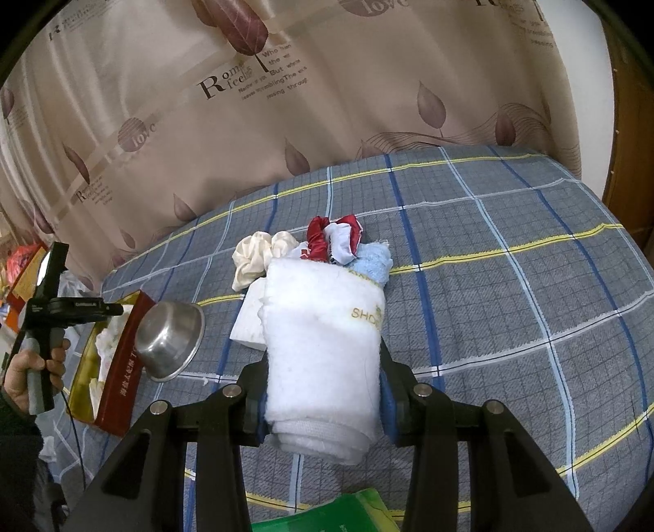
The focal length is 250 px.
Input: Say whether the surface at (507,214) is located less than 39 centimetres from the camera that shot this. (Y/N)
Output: Y
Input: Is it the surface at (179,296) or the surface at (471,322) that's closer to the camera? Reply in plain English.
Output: Between the surface at (179,296) and the surface at (471,322), the lens is nearest to the surface at (471,322).
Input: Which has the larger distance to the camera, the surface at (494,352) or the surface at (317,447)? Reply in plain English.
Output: Ranking the surface at (494,352) and the surface at (317,447) by depth, the farther comes out as the surface at (494,352).
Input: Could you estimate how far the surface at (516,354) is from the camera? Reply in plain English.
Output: The surface at (516,354) has a depth from the camera of 15.0 centimetres.
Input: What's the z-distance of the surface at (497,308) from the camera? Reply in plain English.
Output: The estimated depth of the surface at (497,308) from the camera is 18.3 centimetres.
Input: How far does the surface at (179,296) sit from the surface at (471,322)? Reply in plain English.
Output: The distance of the surface at (471,322) from the surface at (179,296) is about 40.7 centimetres.
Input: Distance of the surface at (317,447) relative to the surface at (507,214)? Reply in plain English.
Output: Measured in 3D, the distance from the surface at (507,214) to the surface at (317,447) is 31.8 centimetres.
